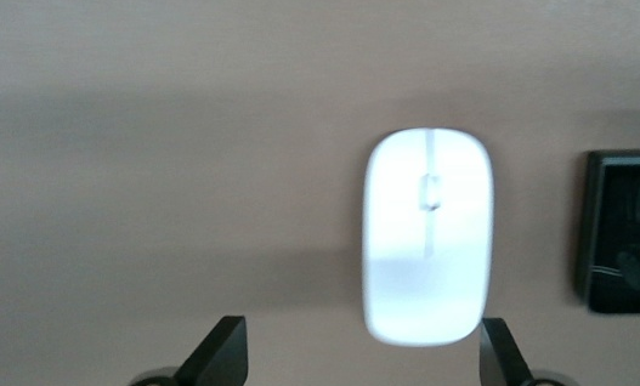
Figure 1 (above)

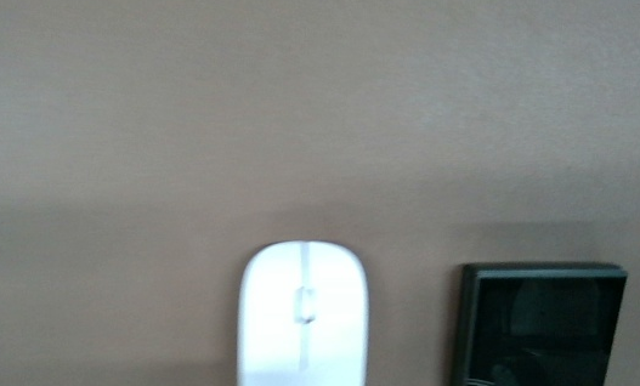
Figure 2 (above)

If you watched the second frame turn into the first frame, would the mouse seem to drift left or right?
right
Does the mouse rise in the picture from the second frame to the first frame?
yes
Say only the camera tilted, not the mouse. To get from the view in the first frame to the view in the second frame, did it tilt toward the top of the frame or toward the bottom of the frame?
toward the top of the frame
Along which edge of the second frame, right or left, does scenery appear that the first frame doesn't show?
right
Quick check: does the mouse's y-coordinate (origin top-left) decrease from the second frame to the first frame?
yes
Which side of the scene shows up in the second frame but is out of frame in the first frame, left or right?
right
